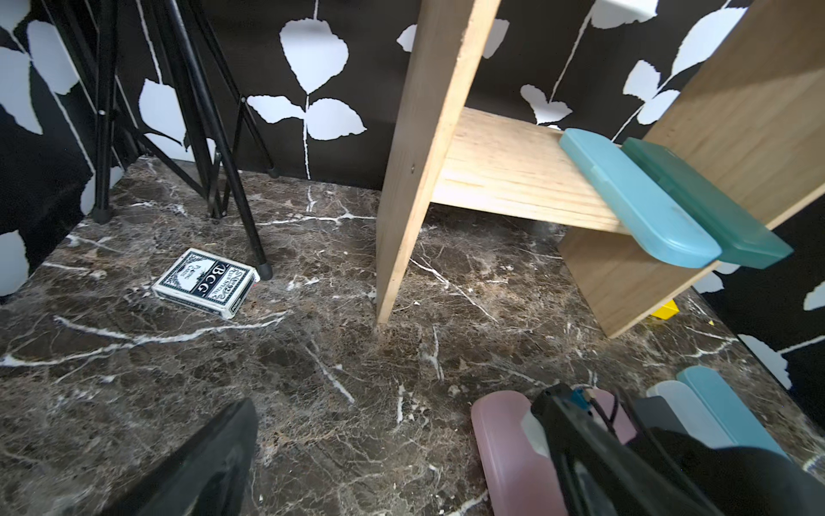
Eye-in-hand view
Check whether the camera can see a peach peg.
No.
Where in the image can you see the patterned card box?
204,283
